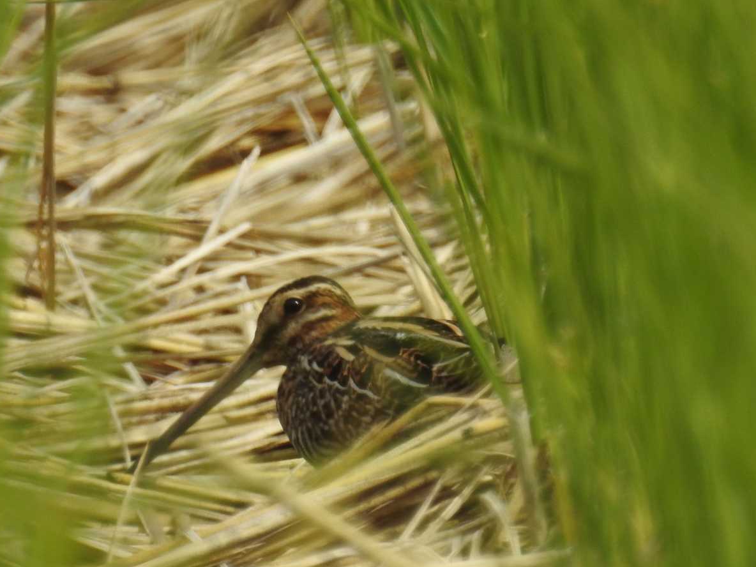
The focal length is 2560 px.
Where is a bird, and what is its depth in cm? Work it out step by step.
Pixel: (338, 367)
Edge pixels: (131, 467), (469, 346)
Apparent span = √((469 − 131)² + (467 − 346)²) = 359 px
Physical span ≈ 13.2 cm
Depth = focal length × physical span / apparent span = 2560 × 13.2 / 359 = 94.1 cm
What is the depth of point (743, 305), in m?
0.583
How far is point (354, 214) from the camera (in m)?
1.023
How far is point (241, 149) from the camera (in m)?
1.068
